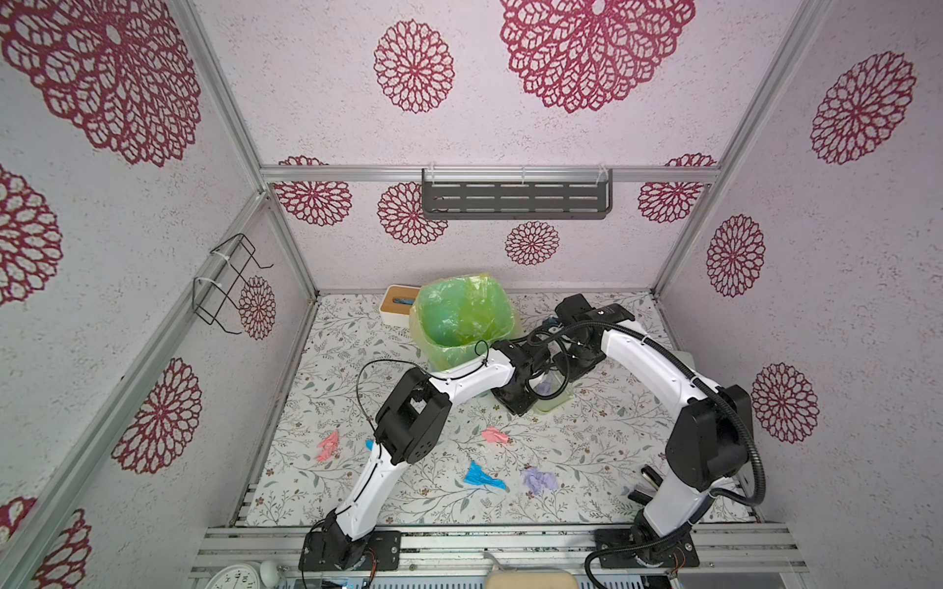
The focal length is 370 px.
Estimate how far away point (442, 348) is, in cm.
76.9
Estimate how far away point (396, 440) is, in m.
0.57
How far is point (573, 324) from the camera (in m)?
0.72
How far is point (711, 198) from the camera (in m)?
0.98
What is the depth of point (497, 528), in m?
0.79
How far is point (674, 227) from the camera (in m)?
1.10
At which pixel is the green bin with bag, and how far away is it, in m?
(456, 320), 0.983 m
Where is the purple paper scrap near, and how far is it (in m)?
(537, 479), 0.837 m
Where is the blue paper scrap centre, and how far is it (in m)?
(475, 474), 0.861 m
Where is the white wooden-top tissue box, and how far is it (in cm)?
(396, 302), 115.3 cm
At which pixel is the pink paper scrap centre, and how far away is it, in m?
(491, 434), 0.906 m
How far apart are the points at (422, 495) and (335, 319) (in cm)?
61.5
